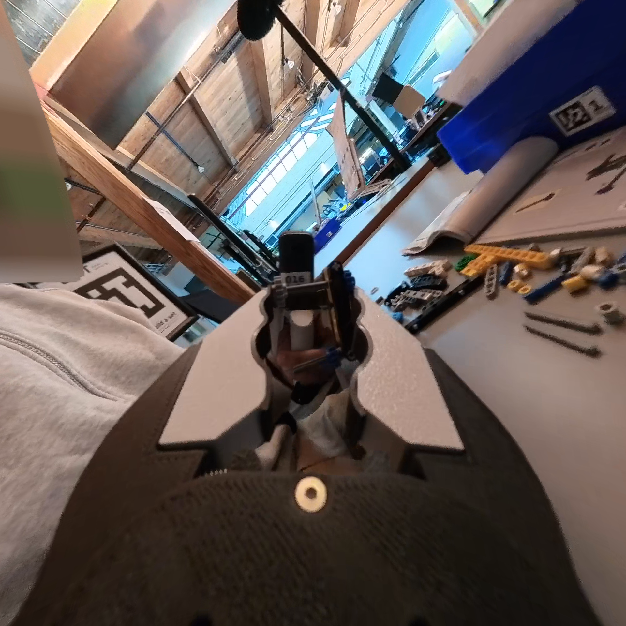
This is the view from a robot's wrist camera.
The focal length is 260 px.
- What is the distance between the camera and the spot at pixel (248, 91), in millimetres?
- approx. 4622 millimetres
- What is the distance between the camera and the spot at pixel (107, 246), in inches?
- approx. 27.7 inches
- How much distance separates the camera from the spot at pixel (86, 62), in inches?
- approx. 75.4 inches
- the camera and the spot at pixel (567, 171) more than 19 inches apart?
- no
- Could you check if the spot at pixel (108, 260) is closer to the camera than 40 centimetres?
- no
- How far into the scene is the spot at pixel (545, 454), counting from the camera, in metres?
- approx. 0.107 metres
